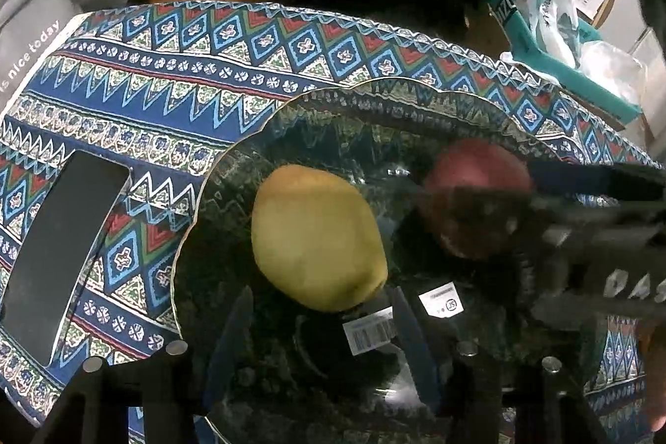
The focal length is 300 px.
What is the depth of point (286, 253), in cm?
13.6
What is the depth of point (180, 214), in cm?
19.1
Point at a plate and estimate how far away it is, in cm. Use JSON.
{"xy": [223, 183], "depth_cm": 15.3}
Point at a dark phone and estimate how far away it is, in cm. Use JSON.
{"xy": [60, 253], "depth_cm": 15.6}
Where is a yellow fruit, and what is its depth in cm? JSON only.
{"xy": [317, 238], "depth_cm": 13.4}
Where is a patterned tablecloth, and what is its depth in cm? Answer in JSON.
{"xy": [164, 84], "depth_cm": 22.0}
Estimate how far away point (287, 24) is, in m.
0.24
